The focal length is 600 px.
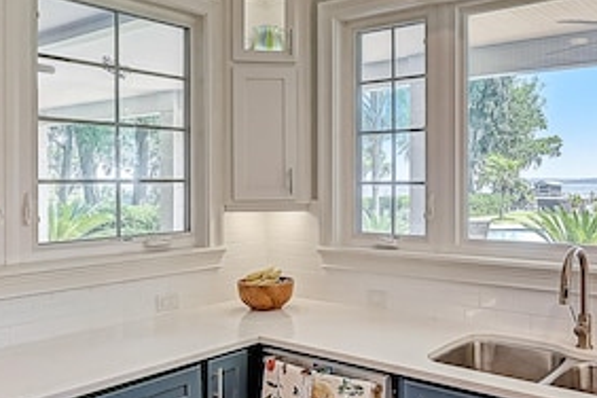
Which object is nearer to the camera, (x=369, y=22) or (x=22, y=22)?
(x=22, y=22)

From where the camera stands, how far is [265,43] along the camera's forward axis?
10.1 feet

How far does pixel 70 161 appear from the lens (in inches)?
105

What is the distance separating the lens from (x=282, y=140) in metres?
3.06

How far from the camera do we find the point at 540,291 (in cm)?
230

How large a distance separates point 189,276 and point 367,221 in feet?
2.98

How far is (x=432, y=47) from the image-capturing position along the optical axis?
2.70 metres

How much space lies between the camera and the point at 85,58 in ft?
8.90

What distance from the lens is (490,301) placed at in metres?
2.47

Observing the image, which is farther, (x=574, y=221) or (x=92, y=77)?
(x=92, y=77)

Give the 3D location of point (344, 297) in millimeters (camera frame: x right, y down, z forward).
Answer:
(244, 498, 3032)

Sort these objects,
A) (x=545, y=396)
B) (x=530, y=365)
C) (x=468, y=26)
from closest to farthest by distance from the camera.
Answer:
(x=545, y=396) → (x=530, y=365) → (x=468, y=26)

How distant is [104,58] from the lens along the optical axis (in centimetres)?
277

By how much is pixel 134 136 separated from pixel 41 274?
0.73 metres

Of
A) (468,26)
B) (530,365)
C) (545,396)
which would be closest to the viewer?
(545,396)

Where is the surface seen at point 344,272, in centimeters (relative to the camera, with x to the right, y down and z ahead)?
(24, 37, 303)

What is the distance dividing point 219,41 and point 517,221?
169 cm

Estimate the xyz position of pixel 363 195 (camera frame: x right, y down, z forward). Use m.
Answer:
(0.34, -0.02, 3.04)

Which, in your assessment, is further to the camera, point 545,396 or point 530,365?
point 530,365

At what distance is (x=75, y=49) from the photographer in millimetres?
2683

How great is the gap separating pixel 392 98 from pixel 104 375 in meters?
1.76

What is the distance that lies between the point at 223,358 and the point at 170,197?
3.22ft

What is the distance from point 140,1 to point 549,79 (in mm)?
1830
